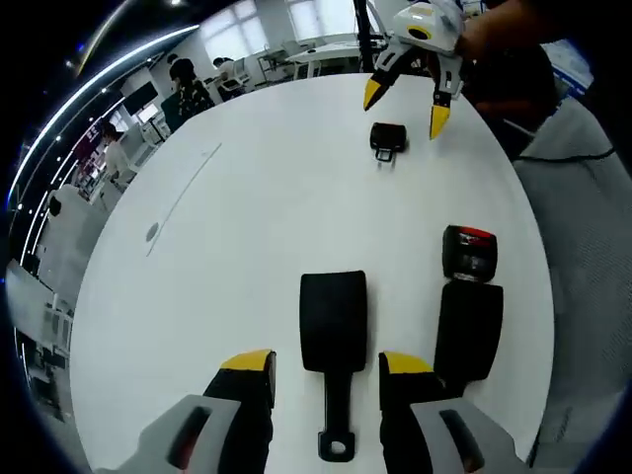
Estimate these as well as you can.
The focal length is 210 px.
Which one's further back, the spot at pixel (x=318, y=163) or the spot at pixel (x=469, y=207)?
[A] the spot at pixel (x=318, y=163)
[B] the spot at pixel (x=469, y=207)
A

Which one's further back, the spot at pixel (x=347, y=158) or the spot at pixel (x=369, y=249)?
[A] the spot at pixel (x=347, y=158)
[B] the spot at pixel (x=369, y=249)
A

Which one's further back, the spot at pixel (x=426, y=137) or the spot at pixel (x=205, y=193)?
[A] the spot at pixel (x=426, y=137)
[B] the spot at pixel (x=205, y=193)
B

